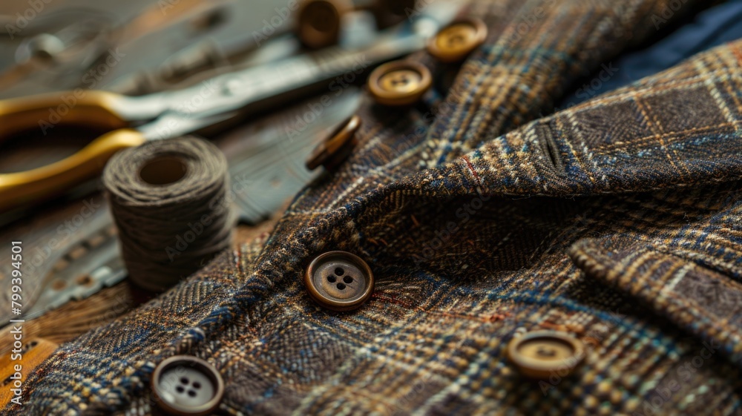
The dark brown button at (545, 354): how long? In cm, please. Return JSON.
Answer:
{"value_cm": 1.9}
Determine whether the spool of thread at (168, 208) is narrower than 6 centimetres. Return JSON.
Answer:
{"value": true}
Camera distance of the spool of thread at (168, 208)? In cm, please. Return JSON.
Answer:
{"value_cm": 32.5}
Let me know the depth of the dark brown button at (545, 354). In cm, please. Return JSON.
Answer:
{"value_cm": 25.5}
